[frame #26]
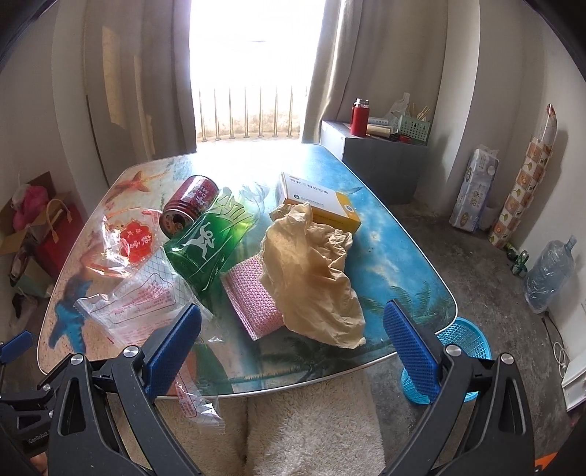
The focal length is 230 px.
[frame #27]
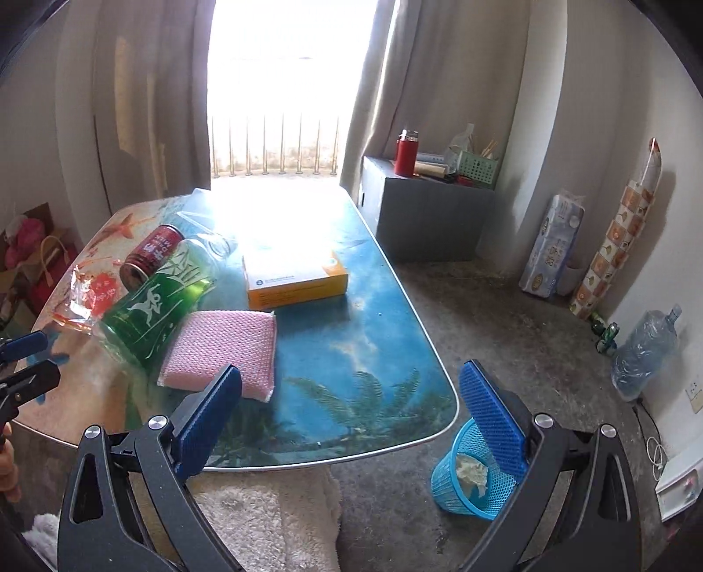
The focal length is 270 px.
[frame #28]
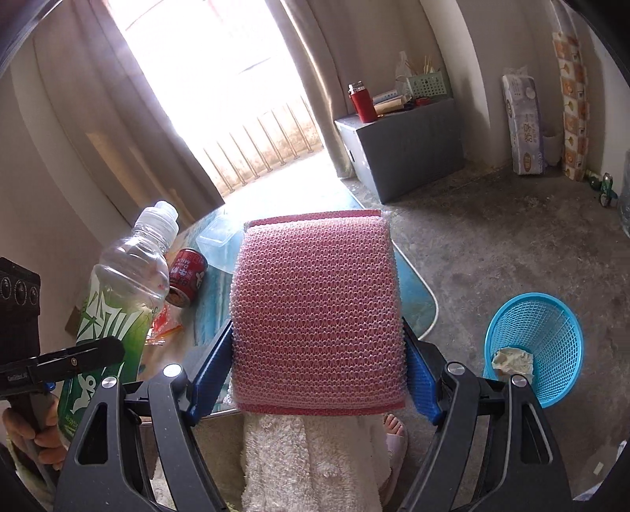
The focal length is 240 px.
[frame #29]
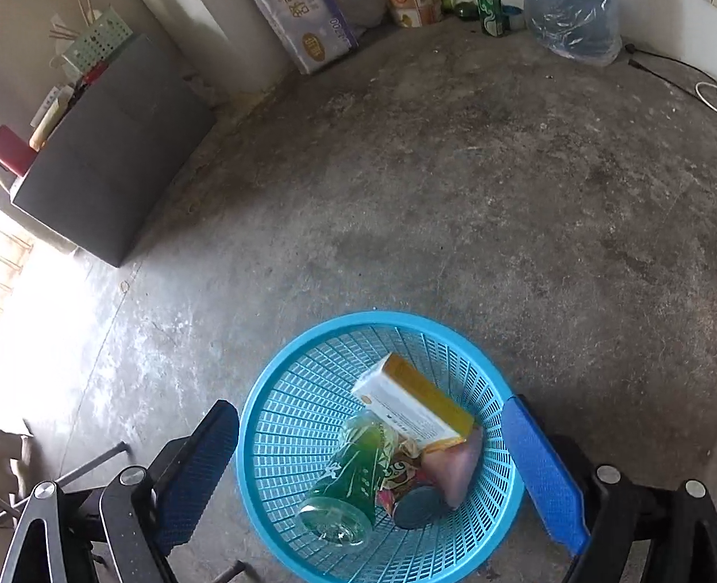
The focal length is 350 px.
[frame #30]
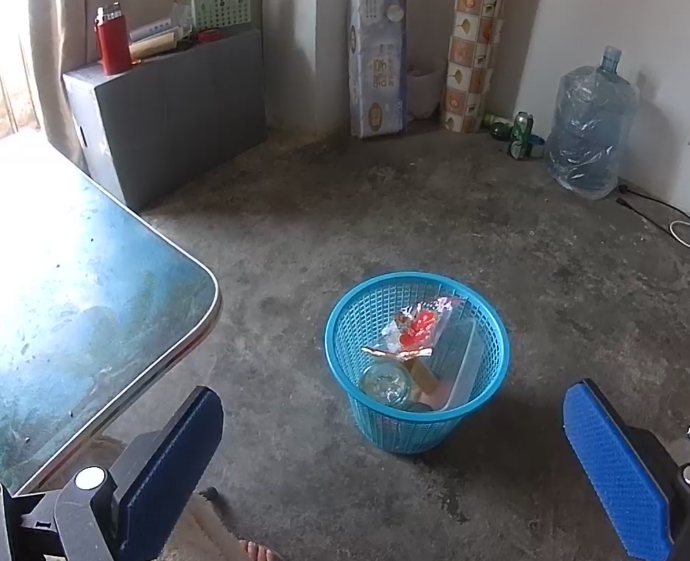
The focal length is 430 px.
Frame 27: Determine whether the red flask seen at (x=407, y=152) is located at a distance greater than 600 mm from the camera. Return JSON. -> {"estimate": true}
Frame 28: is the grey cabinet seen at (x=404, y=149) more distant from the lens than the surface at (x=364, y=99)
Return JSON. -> {"estimate": true}
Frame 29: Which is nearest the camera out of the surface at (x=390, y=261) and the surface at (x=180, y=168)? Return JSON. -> {"estimate": "surface at (x=390, y=261)"}
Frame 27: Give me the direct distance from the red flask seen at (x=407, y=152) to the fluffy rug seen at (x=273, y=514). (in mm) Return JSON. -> {"estimate_mm": 1089}
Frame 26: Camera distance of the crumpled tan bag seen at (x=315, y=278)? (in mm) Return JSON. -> {"estimate_mm": 208}
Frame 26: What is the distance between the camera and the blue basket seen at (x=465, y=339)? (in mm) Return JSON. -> {"estimate_mm": 477}
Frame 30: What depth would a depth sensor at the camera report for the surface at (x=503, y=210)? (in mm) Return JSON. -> {"estimate_mm": 1121}
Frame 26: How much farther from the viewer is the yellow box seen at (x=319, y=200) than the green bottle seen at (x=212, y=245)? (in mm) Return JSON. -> {"estimate_mm": 71}
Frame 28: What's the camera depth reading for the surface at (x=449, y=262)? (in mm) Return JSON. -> {"estimate_mm": 759}
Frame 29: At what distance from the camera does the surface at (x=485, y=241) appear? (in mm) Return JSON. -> {"estimate_mm": 519}
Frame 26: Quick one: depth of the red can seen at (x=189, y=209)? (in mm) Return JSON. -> {"estimate_mm": 261}
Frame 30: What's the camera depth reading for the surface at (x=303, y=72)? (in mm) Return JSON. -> {"estimate_mm": 1284}
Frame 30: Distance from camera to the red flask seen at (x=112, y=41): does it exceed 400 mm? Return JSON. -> {"estimate": true}
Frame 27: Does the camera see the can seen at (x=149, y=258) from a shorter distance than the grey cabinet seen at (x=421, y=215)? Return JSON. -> {"estimate": true}
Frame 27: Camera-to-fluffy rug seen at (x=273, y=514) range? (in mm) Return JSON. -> {"estimate_mm": 151}
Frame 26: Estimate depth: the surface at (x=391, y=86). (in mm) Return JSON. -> {"estimate_mm": 985}
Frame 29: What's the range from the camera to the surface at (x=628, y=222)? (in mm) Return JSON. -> {"estimate_mm": 446}
